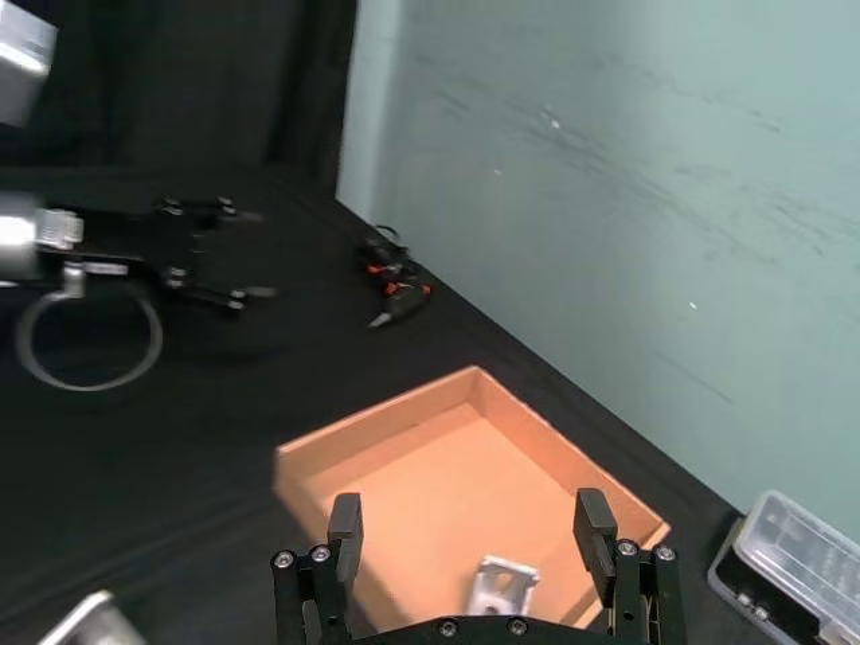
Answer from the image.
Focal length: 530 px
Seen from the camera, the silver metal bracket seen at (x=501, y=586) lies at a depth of 34.0 centimetres.
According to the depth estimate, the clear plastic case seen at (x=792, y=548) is 37.7 centimetres from the camera.
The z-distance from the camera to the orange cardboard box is 41.7 centimetres.
